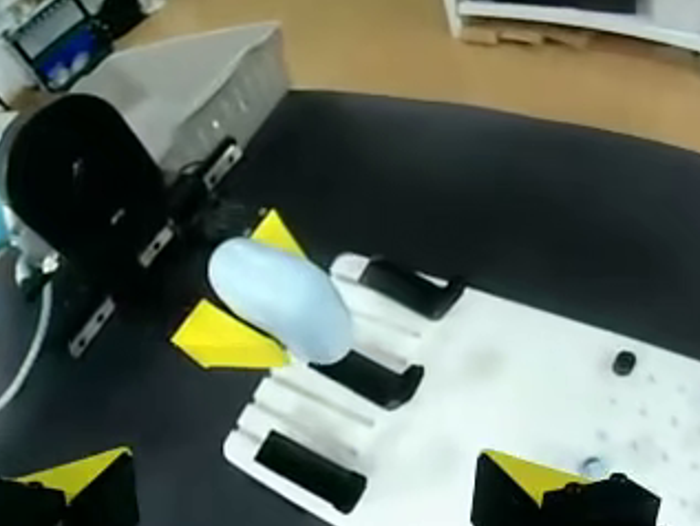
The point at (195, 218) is 113 mm above the table.
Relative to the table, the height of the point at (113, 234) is 135 mm.
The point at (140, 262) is 120 mm above the table.
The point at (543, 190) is 0 mm above the table.
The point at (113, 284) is 123 mm above the table.
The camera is 255 mm above the table.
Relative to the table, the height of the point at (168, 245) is 113 mm.
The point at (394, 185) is 0 mm above the table.
